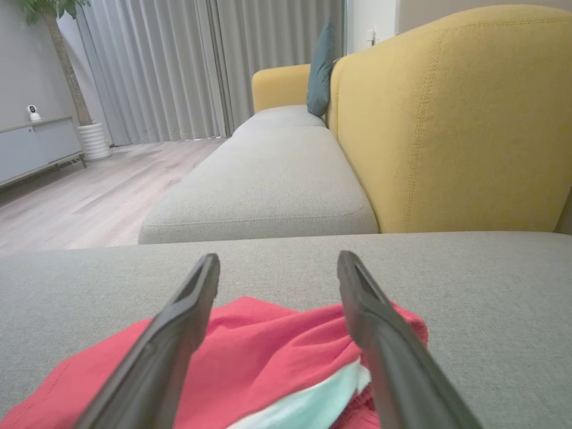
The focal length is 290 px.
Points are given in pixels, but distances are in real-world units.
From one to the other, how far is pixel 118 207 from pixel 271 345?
6.255 feet

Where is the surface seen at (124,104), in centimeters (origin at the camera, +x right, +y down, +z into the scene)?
(-207.0, -141.1, 376.7)

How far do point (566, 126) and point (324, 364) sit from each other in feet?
1.883

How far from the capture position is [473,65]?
0.461 metres

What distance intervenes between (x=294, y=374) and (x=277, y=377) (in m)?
0.011

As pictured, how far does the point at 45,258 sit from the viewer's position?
1.593 ft

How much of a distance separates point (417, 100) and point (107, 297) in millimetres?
555

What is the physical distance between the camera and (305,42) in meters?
3.471

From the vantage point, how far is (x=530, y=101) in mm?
465

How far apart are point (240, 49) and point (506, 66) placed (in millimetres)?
3597

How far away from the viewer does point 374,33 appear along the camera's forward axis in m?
2.097

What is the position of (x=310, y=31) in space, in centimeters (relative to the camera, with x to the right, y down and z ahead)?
(27.2, -203.9, 342.9)

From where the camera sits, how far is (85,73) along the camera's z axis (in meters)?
3.450

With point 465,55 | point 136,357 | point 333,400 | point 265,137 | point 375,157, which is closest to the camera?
point 136,357

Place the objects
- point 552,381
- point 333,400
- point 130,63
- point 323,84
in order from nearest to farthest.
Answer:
point 333,400 < point 552,381 < point 323,84 < point 130,63

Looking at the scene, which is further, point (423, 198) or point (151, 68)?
point (151, 68)

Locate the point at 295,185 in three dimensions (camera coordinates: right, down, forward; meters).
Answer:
(0.023, -0.070, 0.731)

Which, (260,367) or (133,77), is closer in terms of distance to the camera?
(260,367)

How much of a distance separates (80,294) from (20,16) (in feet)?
12.159

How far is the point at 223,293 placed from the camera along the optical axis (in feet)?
1.097

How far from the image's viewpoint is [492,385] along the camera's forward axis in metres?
0.216

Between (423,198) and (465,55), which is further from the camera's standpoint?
(423,198)

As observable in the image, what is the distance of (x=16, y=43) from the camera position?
8.445 ft
